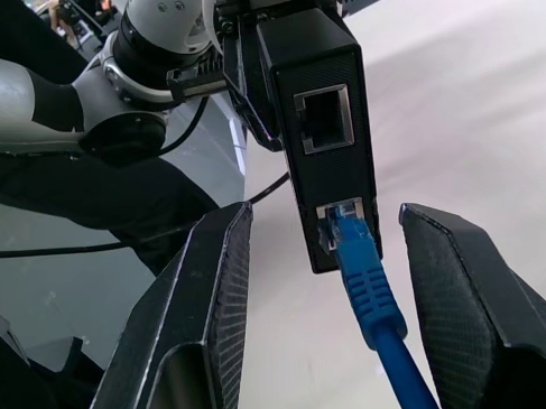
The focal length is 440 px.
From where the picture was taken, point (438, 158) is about 31.9 centimetres away.
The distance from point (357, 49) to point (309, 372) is 21.0 centimetres.
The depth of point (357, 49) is 10.4 centimetres.
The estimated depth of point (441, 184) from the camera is 30.1 centimetres.
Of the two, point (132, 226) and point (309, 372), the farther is point (132, 226).
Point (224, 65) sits 14.9 centimetres from the camera.
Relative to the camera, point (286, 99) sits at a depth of 10.7 centimetres.
